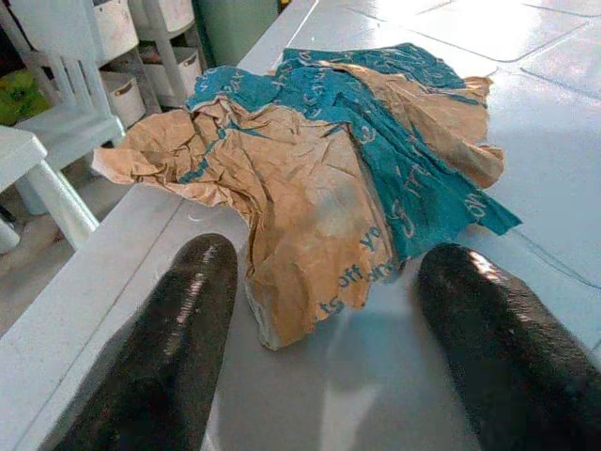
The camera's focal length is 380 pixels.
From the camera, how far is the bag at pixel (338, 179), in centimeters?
11.1
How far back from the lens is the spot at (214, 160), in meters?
0.132
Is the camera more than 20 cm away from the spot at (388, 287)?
No
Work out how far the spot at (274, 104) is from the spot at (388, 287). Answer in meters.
0.077
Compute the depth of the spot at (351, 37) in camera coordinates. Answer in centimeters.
28.2
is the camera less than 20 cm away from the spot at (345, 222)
Yes
